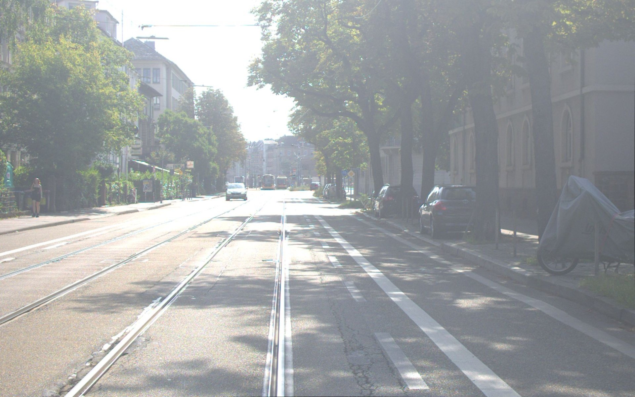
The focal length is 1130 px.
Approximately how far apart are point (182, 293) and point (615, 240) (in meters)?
6.41

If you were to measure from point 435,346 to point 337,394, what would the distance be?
2.61m

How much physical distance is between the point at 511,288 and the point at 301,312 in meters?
4.77

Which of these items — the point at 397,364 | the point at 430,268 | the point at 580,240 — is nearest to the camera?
the point at 397,364

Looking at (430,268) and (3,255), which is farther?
(3,255)

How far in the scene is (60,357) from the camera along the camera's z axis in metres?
9.82

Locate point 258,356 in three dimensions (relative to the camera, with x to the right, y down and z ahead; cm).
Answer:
(-49, 139, 982)

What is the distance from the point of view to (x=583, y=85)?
35.2m

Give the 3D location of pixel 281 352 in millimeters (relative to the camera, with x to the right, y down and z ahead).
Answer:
(-304, 1427, 10295)

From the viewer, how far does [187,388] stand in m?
8.30

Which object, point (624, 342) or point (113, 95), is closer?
point (624, 342)

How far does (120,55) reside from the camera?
63332 millimetres

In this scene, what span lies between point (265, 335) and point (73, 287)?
19.6 feet

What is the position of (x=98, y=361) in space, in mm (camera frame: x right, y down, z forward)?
(-1853, 1410, 9661)

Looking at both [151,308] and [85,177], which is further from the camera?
[85,177]

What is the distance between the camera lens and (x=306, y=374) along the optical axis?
8.95 metres

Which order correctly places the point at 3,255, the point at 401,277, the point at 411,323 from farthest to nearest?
the point at 3,255 > the point at 401,277 > the point at 411,323

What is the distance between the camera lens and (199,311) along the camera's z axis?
1314 cm

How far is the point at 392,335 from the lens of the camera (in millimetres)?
11230

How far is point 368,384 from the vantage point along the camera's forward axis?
8600 mm

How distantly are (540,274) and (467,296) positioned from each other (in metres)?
2.63

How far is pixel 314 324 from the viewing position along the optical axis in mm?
12062

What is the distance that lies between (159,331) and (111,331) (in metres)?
0.49
